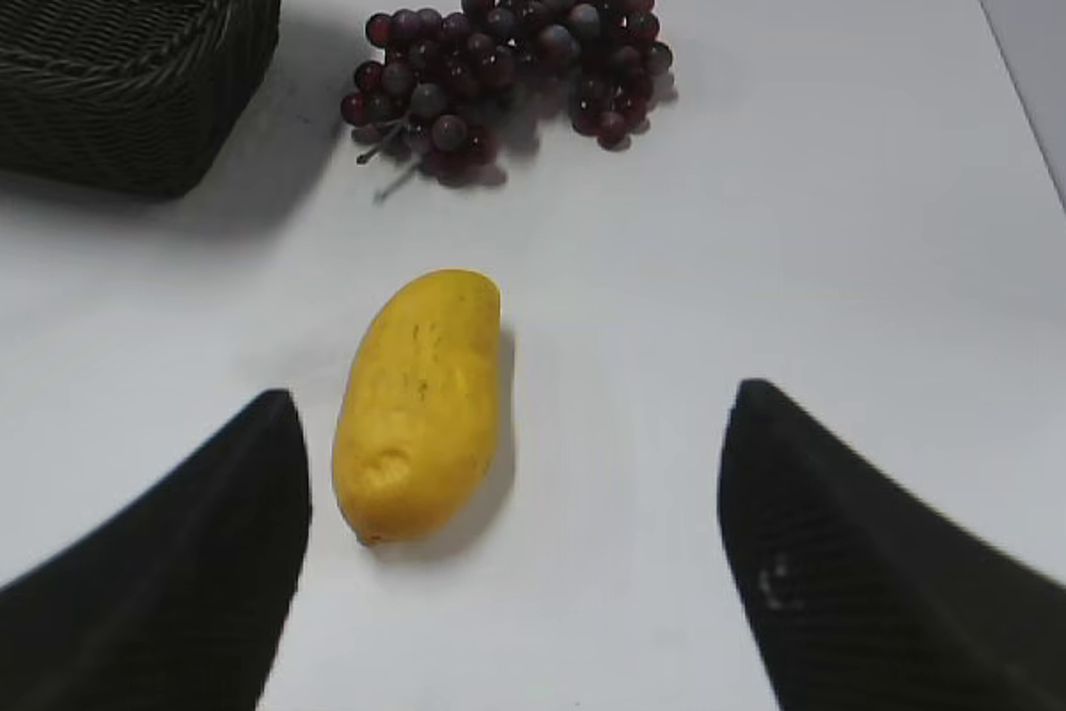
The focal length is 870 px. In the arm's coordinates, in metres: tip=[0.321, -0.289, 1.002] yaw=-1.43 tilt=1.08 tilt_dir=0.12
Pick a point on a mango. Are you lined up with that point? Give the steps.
Mango: at (415, 401)
Where the gripper would land if lowered vertically: below the image
Error right in the image ≈ -0.028 m
Error up in the image ≈ 0.108 m
Image right, in the arm's axes = (cos(yaw), sin(yaw)) = (cos(-1.43), sin(-1.43)) = (0.140, -0.990)
Image up, in the arm's axes = (-sin(yaw), cos(yaw)) = (0.990, 0.140)
Move = error right × image right + error up × image up = -0.028 × (0.140, -0.990) + 0.108 × (0.990, 0.140) = (0.103, 0.043) m
Target = tip + move = (0.321, -0.289) + (0.103, 0.043) = (0.424, -0.246) m
Length of the move = √(0.103² + 0.043²) = 0.112 m
Lined up (within 0.02 m)? 0.112 ≥ 0.02, so no
